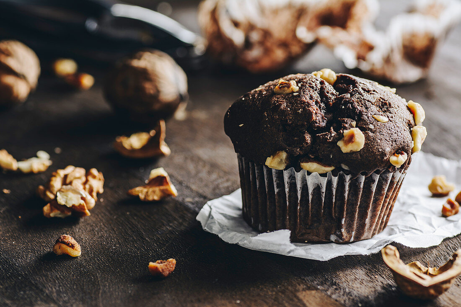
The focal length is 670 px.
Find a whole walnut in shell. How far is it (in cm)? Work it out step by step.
Location: (146, 86)
Edge pixels: (104, 93), (186, 81)
Size in the image = √((186 − 104)² + (93 − 81)²) = 83 px
Real size ≈ 4.3 cm
Depth = focal length × real size / size in the image = 670 × 4.3 / 83 = 34.7 cm
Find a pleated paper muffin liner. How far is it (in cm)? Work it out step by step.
Location: (317, 202)
Edge pixels: (243, 196), (392, 207)
Size in the image = √((392 − 243)² + (207 − 196)²) = 149 px
Real size ≈ 5.8 cm
Depth = focal length × real size / size in the image = 670 × 5.8 / 149 = 26.1 cm
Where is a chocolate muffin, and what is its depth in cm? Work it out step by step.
Location: (322, 154)
Edge pixels: (239, 165), (423, 140)
Size in the image = √((423 − 239)² + (165 − 140)²) = 186 px
Real size ≈ 7.0 cm
Depth = focal length × real size / size in the image = 670 × 7.0 / 186 = 25.2 cm
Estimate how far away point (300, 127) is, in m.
0.247
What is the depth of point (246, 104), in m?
0.261
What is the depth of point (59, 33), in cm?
41.9
